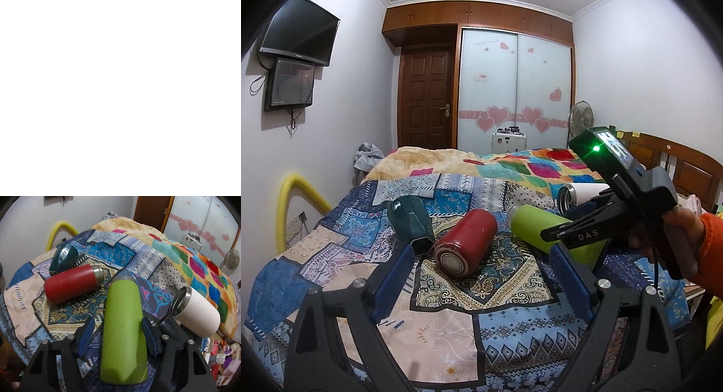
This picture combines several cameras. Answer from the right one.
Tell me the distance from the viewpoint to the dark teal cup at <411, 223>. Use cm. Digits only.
25.8
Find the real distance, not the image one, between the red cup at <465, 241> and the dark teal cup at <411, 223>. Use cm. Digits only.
9.3
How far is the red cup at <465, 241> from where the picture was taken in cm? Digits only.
22.1
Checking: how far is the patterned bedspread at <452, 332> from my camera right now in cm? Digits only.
14.3
